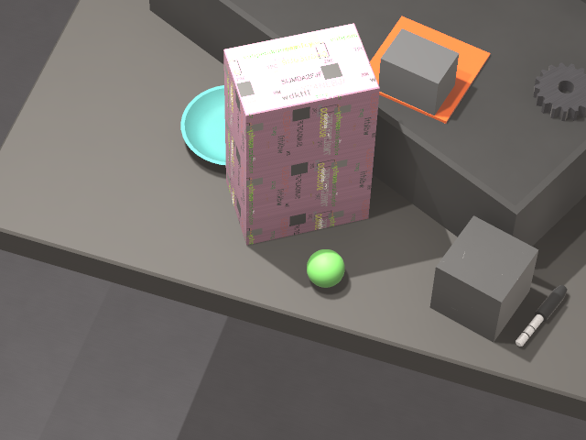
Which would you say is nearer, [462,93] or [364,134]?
[364,134]

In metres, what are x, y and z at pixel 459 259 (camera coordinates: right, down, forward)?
(0.120, 0.029, 1.361)

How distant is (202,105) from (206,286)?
6.49 inches

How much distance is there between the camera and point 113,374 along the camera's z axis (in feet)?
7.94

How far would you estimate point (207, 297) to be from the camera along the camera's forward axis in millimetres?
1415

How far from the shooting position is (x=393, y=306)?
1.40 metres

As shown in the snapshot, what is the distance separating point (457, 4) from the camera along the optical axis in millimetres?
1571

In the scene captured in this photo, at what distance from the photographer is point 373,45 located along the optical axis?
5.065 ft

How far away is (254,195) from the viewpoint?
1380 millimetres

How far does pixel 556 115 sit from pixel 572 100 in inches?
0.71

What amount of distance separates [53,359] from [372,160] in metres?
1.13

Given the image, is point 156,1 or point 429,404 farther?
point 429,404

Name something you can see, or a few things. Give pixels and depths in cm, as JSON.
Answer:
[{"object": "ball", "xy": [325, 268], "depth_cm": 138.8}, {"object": "plug", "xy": [543, 313], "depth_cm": 138.8}]

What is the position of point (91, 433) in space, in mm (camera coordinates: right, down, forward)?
(-254, 268, 2369)

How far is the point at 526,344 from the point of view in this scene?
1.39 metres

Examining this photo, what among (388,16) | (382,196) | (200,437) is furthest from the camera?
(200,437)

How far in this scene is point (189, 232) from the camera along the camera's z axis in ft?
4.71

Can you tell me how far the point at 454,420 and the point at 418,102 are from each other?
964 millimetres
